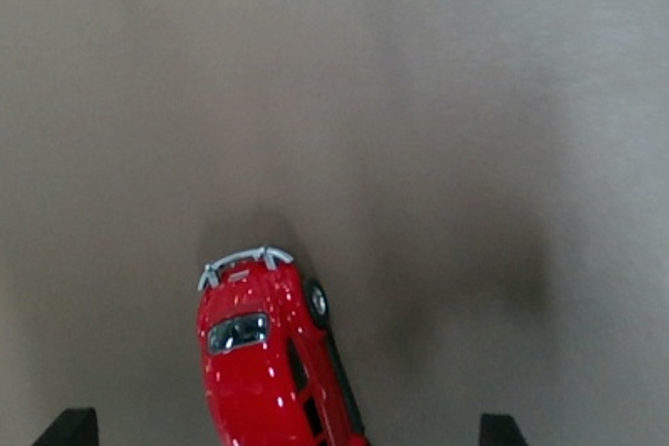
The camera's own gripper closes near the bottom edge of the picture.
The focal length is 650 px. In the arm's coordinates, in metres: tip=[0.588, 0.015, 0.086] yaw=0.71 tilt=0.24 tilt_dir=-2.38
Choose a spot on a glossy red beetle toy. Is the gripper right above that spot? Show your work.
Glossy red beetle toy: pixel (285, 396)
Going straight down, the gripper lands at: (357, 327)
Error right in the picture ≈ -0.015 m
Error up in the picture ≈ -0.012 m
Picture right, in the arm's axes = (cos(yaw), sin(yaw)) = (cos(0.71), sin(0.71)) = (0.758, 0.652)
Picture up, in the arm's axes = (-sin(yaw), cos(yaw)) = (-0.652, 0.758)
Move = error right × picture right + error up × picture up = -0.015 × (0.758, 0.652) + (-0.012) × (-0.652, 0.758) = (-0.004, -0.019) m
Target = tip + move = (0.588, 0.015) + (-0.004, -0.019) = (0.584, -0.004) m
Distance to move = √((-0.004)² + (-0.019)²) = 0.019 m
Lined up (within 0.02 m)? 0.019 < 0.02, so yes
